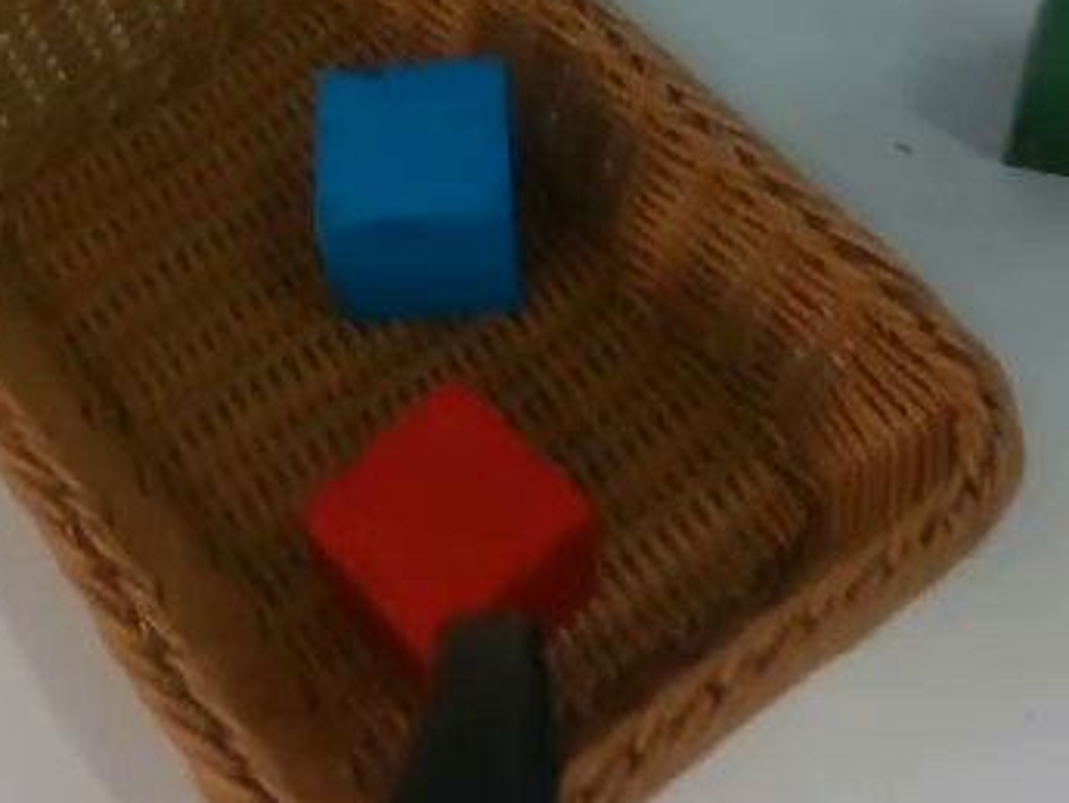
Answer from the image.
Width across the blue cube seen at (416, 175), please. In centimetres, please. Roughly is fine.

About 5 centimetres

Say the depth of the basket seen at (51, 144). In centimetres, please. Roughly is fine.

About 56 centimetres

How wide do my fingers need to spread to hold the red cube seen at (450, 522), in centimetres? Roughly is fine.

About 5 centimetres

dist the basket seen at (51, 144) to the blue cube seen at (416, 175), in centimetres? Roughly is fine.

About 13 centimetres

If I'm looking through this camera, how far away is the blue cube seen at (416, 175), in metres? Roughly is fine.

About 0.48 metres

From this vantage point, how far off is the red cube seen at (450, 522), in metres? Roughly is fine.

About 0.43 metres

